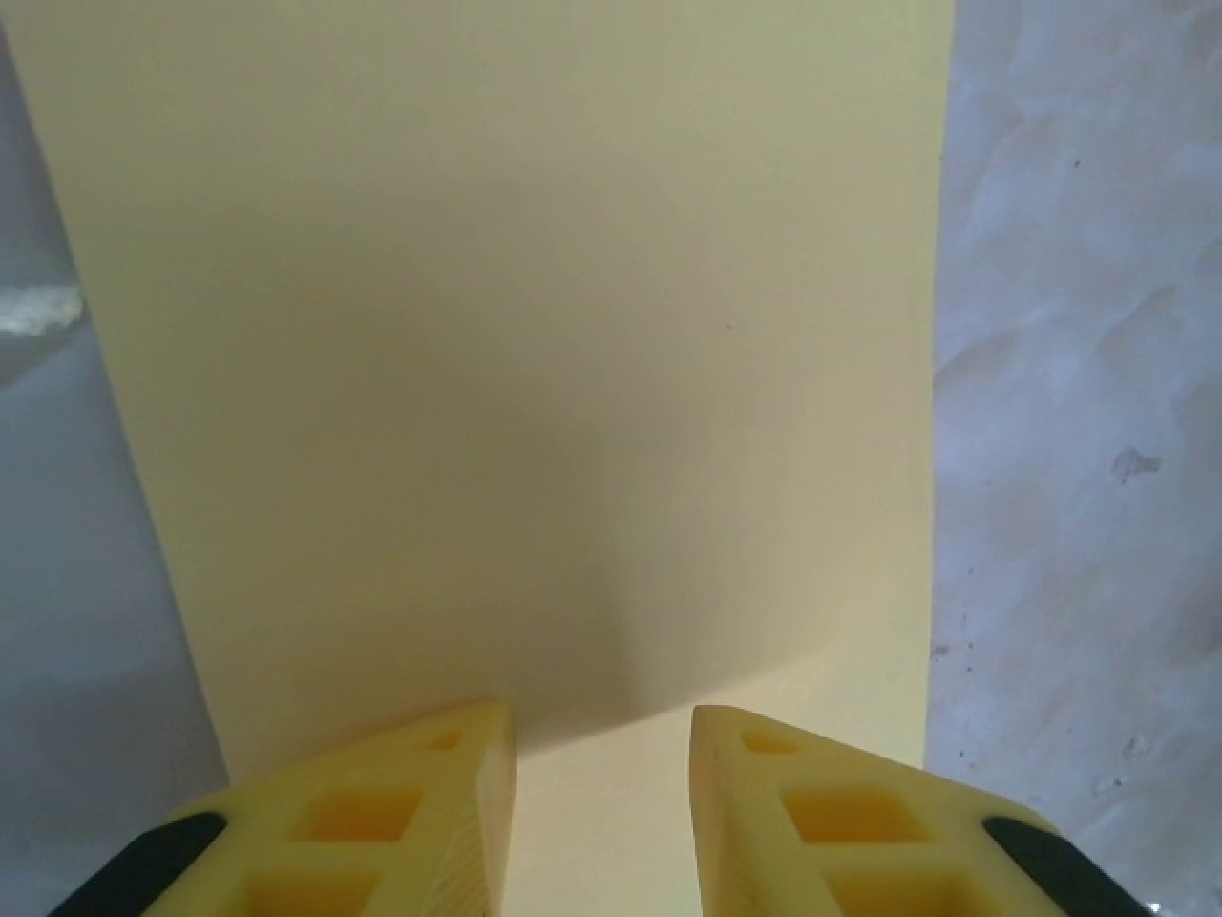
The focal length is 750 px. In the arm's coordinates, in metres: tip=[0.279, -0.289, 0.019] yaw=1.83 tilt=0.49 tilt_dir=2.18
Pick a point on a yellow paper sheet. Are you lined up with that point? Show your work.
Yellow paper sheet: at (510, 316)
Going straight down, the gripper lands at: (588, 718)
Gap right in the image ≈ -0.009 m
Gap up in the image ≈ 0.052 m
Image right, in the arm's axes = (cos(yaw), sin(yaw)) = (cos(1.83), sin(1.83)) = (-0.256, 0.967)
Image up, in the arm's axes = (-sin(yaw), cos(yaw)) = (-0.967, -0.256)
Move = gap right * image right + gap up * image up = -0.009 * (-0.256, 0.967) + 0.052 * (-0.967, -0.256) = (-0.048, -0.022) m
Goal = tip + move = (0.279, -0.289) + (-0.048, -0.022) = (0.231, -0.311) m
Length of the move = sqrt((-0.048)^2 + (-0.022)^2) = 0.053 m
Lined up (within 0.02 m)? 0.053 >= 0.02, so no
